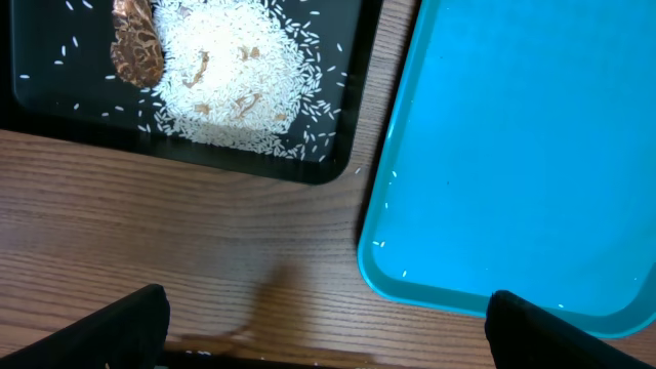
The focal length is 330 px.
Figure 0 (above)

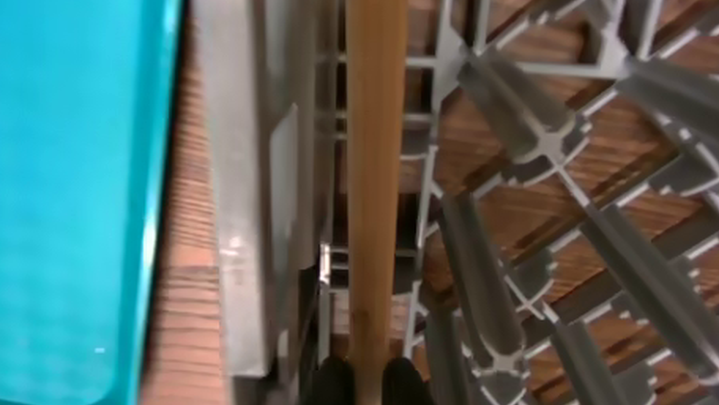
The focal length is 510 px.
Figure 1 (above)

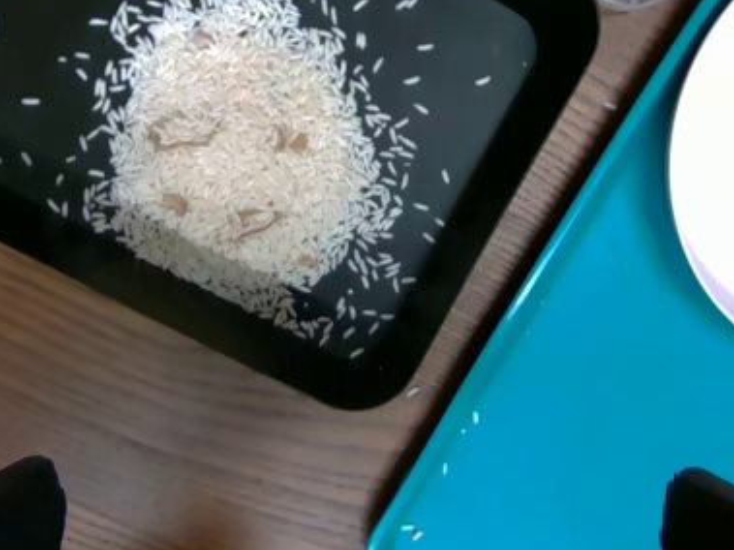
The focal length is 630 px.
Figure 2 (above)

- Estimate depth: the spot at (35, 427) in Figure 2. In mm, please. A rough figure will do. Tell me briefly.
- It's about 286 millimetres away.
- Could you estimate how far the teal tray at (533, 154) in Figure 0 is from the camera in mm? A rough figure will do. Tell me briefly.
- About 284 millimetres.
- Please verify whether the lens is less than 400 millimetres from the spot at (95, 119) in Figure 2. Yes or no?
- yes
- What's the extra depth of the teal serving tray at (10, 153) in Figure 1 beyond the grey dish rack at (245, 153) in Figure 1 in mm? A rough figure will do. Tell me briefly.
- That's about 111 millimetres.
